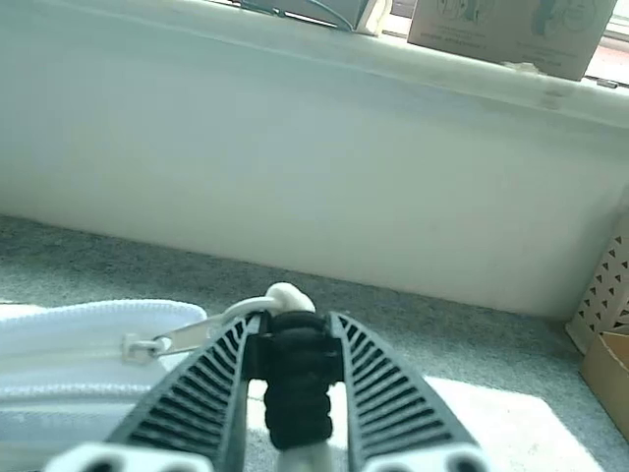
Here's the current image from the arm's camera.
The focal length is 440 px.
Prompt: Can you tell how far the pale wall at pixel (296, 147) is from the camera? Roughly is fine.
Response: Approximately 51 centimeters.

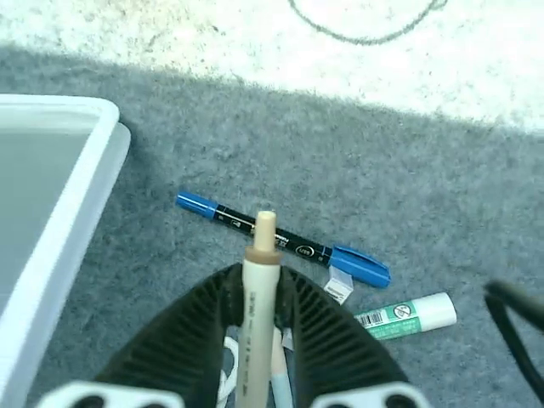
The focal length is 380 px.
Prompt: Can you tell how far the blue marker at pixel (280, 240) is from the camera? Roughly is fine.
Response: Approximately 23 centimeters.

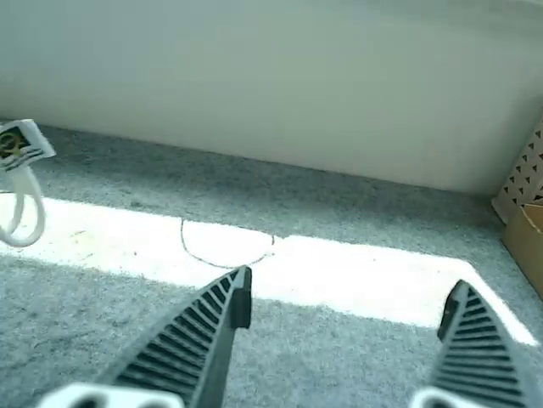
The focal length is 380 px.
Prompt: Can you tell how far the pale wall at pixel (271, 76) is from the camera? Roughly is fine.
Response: Approximately 45 centimeters.

